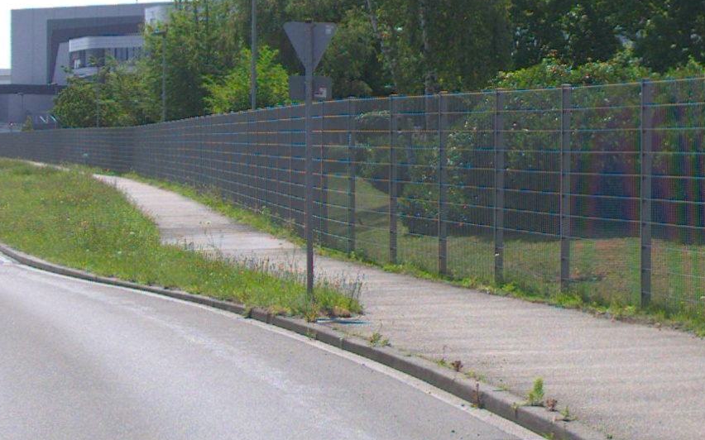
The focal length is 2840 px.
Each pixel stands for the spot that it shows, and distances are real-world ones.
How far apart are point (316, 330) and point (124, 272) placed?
907 cm

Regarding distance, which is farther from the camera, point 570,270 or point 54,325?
point 570,270

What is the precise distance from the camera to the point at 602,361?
2072 cm

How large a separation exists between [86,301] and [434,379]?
31.1 feet

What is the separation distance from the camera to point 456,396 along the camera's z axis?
1902 cm

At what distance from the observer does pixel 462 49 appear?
49.0 m

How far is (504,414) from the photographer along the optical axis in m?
17.9

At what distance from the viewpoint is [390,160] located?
118ft

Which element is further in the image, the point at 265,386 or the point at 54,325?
the point at 54,325

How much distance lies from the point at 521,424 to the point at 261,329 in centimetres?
836

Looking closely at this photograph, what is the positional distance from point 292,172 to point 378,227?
40.2 feet

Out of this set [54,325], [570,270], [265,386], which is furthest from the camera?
[570,270]

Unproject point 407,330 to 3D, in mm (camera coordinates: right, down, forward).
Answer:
(468, 937, 24193)

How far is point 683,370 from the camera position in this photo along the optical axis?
64.4ft

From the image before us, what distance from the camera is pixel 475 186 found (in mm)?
31600

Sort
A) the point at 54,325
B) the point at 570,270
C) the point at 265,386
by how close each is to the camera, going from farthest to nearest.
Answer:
the point at 570,270, the point at 54,325, the point at 265,386

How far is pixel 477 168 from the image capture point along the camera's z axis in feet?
103

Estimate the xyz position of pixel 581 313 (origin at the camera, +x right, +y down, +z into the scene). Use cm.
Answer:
(206, 85, 2567)

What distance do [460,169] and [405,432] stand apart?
15.7 meters

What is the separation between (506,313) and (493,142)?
5.26m

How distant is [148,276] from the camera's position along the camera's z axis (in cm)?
3287

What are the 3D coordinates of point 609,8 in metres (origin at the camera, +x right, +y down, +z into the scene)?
(7.01, -5.73, 77.46)
